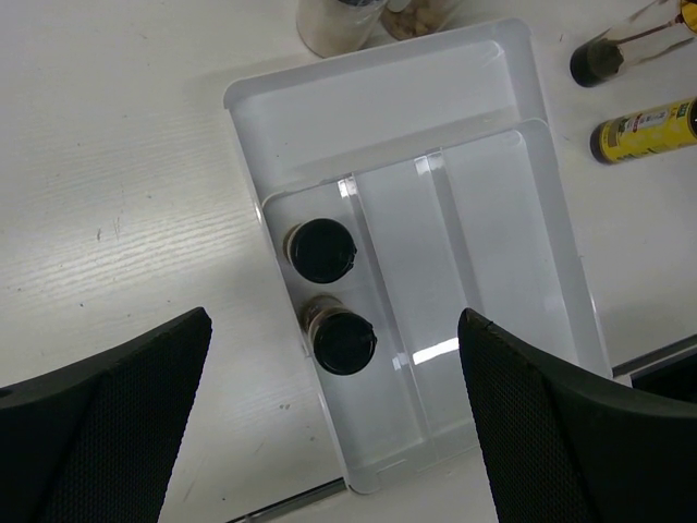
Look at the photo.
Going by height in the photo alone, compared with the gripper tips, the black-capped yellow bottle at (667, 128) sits higher.
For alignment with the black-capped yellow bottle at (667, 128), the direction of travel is right.
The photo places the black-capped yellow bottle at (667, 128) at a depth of 35.1 cm.
